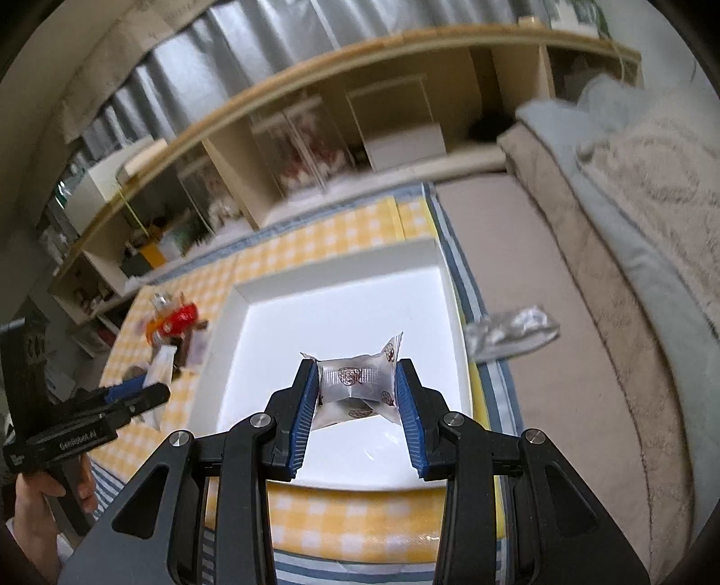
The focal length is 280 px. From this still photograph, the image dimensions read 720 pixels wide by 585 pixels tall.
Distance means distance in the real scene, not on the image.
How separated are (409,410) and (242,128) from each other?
2.213 feet

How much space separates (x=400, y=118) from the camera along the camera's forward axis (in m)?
0.509

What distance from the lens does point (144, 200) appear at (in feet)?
2.481

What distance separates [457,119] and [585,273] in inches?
21.26

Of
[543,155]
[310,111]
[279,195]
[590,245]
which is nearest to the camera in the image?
[590,245]

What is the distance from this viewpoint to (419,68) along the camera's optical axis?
0.484 meters

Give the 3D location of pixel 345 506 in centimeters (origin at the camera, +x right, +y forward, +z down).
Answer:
(-0.7, 19.7, 19.0)

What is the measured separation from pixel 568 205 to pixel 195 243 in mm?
865

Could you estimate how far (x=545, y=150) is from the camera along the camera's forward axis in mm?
293

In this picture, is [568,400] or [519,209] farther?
[519,209]

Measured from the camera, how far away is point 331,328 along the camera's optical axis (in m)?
0.343

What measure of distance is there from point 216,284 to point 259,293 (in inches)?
6.23

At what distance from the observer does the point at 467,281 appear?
331mm

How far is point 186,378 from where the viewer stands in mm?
378

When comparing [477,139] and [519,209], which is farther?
[477,139]

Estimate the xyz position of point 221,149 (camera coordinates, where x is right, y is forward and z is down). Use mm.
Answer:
(-269, 463, -297)

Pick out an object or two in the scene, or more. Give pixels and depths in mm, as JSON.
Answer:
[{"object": "crumpled silver wrapped snack", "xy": [358, 383], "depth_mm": 116}, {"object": "foil wrapper", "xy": [513, 335], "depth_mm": 258}]

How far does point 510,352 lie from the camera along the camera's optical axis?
25.5 centimetres
